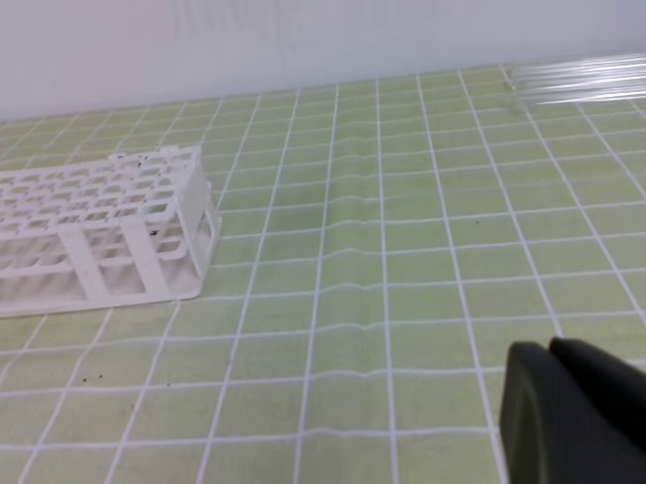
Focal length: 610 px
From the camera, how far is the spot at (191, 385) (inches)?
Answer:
About 13.8 in.
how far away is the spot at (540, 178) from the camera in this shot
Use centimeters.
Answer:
48.6 cm from the camera.
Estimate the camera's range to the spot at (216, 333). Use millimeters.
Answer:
It's roughly 384 mm from the lens.
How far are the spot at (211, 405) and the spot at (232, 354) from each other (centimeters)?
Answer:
Close to 4.0 cm.
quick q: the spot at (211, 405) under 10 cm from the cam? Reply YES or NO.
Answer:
NO
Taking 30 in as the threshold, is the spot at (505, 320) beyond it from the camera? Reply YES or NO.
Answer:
NO
